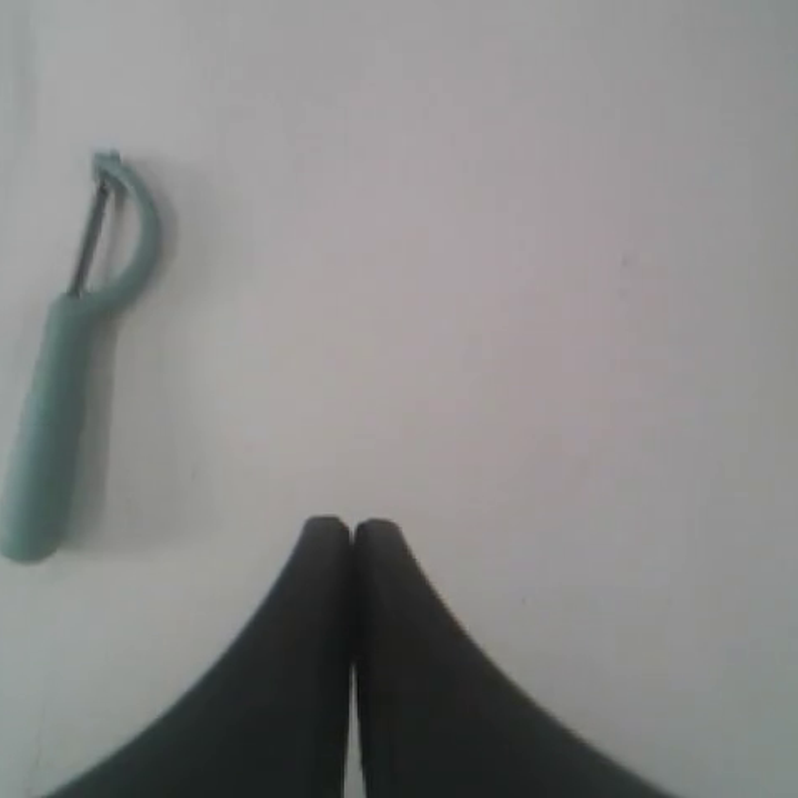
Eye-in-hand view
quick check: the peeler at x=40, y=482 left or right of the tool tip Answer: left
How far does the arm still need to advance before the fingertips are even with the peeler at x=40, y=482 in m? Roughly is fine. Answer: 0.16
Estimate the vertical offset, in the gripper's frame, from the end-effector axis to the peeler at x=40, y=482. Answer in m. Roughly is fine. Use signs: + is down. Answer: 0.07
